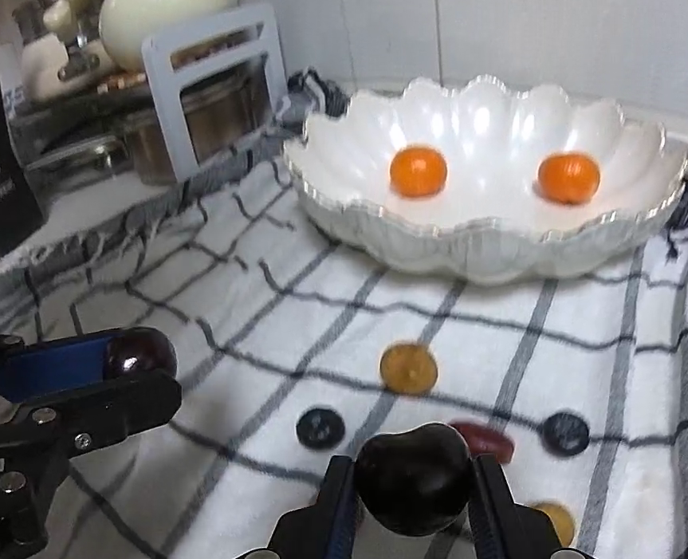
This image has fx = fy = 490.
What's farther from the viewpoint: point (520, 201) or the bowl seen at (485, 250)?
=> Point (520, 201).
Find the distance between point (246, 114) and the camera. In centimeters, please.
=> 53.6 cm.
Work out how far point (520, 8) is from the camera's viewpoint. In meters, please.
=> 0.392 m.
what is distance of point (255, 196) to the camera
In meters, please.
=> 0.433 m.
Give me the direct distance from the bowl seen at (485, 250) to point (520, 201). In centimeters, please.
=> 15.0 cm.
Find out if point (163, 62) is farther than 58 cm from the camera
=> No.
